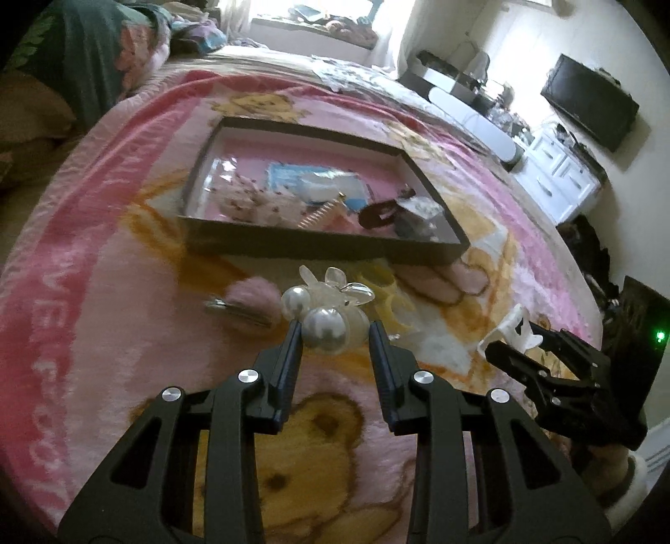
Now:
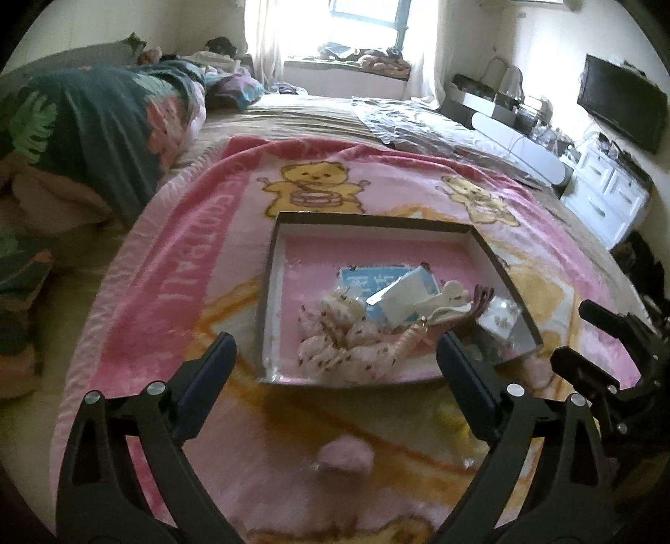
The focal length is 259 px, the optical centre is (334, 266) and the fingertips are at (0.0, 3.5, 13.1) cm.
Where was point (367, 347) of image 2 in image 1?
[284, 205]
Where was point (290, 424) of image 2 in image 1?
[204, 276]
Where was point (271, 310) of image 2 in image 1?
[201, 182]
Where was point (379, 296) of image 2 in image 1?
[303, 180]
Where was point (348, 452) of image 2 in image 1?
[253, 287]
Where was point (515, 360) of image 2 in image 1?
[436, 247]
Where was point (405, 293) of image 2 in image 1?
[328, 180]
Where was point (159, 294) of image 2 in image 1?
[104, 180]
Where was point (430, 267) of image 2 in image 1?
[358, 176]
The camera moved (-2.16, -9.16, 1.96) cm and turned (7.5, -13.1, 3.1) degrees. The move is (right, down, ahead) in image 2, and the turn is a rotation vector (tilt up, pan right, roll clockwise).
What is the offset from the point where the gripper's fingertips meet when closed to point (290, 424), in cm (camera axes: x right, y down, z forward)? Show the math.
Same point in image 1: (204, 276)
Lens distortion: too large to triangulate
Depth by eye ≈ 18.3 cm
Right of the camera ≈ -3.6 cm
Down from the camera ≈ 13.1 cm
Offset = (right, down, depth) − fingertips = (-3.6, 13.1, 18.3) − (0.0, 3.5, 13.1) = (-3.6, 9.6, 5.2) cm
Between the fingers? no
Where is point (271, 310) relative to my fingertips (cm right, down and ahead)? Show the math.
Same point in image 1: (201, 182)
Lens distortion: too large to triangulate
Depth by eye ≈ 25.4 cm
Right of the camera ≈ -6.4 cm
Down from the camera ≈ 4.4 cm
Offset = (right, down, depth) − fingertips = (-6.4, 4.4, 25.4) − (0.0, 3.5, 13.1) = (-6.4, 0.9, 12.3) cm
Between the fingers? no
